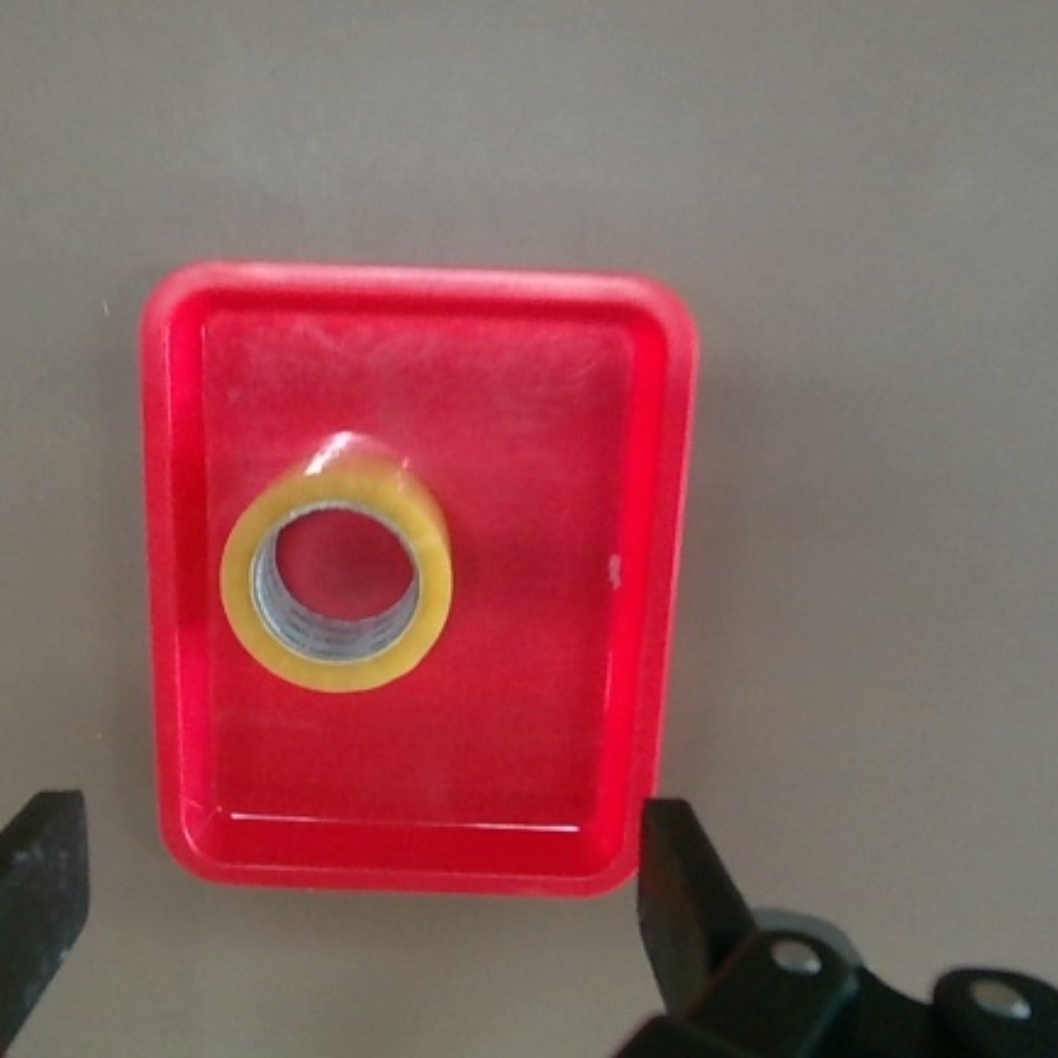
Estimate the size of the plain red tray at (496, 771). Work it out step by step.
Actual size ≈ 33.0 cm
Edge pixels: (401, 889), (421, 272)
Apparent size = sqrt((421 - 401)^2 + (889 - 272)^2) = 617 px
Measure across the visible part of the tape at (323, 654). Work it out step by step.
Actual size ≈ 11.2 cm
Edge pixels: (261, 494), (423, 656)
Apparent size = sqrt((423 - 261)^2 + (656 - 494)^2) = 229 px
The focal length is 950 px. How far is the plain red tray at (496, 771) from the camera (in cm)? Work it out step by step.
Distance from the camera = focal length * actual size / apparent size = 950 * 33.0 / 617 = 50.8 cm
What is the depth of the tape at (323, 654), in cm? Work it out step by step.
Distance from the camera = focal length * actual size / apparent size = 950 * 11.2 / 229 = 46.5 cm
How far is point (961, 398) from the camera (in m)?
0.482
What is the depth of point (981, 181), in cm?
45.7
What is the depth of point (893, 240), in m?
0.464
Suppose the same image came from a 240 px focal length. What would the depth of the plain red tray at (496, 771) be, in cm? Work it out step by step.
Distance from the camera = focal length * actual size / apparent size = 240 * 33.0 / 617 = 12.8 cm
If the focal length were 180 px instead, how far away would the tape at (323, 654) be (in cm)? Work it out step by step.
Distance from the camera = focal length * actual size / apparent size = 180 * 11.2 / 229 = 8.8 cm
